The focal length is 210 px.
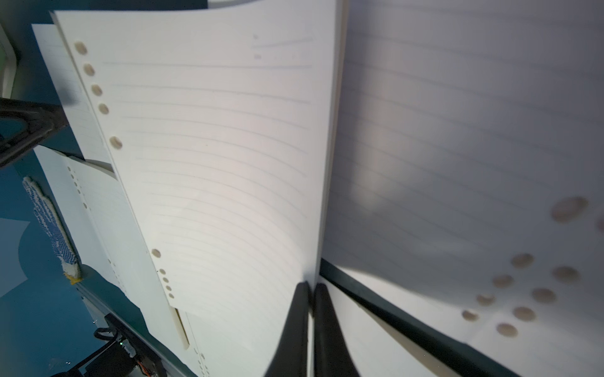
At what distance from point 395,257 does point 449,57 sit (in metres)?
0.07

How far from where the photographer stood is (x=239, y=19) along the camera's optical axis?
0.08 m

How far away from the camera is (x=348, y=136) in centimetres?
8.0

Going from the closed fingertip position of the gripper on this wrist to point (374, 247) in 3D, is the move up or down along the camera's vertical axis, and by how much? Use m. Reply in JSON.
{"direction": "up", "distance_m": 0.023}

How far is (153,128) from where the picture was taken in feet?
0.40

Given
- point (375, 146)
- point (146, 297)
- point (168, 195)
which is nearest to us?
point (375, 146)

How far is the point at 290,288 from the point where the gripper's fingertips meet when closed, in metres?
0.03

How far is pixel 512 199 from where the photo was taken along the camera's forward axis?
2.58 inches

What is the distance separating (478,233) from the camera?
0.241ft

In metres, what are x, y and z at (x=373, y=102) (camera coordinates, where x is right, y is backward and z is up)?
(0.025, -0.073, 0.025)

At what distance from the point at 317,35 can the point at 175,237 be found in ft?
0.53

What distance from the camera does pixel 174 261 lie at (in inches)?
7.03

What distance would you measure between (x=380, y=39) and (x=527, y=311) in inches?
3.96

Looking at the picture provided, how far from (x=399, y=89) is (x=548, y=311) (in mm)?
86

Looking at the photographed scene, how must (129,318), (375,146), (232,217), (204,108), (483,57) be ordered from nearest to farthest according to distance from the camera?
(483,57), (375,146), (204,108), (232,217), (129,318)

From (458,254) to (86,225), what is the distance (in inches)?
16.71

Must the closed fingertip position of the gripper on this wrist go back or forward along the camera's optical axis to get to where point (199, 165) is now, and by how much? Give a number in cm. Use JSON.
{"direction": "forward", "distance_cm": 2.0}

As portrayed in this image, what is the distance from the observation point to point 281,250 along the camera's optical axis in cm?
11.7

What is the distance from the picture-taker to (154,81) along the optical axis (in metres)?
0.11

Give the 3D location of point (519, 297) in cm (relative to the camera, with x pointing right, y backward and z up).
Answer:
(7.7, -7.4, -3.8)

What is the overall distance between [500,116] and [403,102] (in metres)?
0.03

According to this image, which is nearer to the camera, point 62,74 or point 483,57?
point 483,57

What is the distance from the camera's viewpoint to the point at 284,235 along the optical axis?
112 mm

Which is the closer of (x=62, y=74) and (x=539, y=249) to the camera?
(x=539, y=249)

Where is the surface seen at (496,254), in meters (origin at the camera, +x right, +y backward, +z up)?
(0.068, -0.073, -0.024)

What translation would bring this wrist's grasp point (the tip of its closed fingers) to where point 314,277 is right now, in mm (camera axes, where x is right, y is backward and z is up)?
(7, -19, 2)

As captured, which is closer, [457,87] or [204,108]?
[457,87]
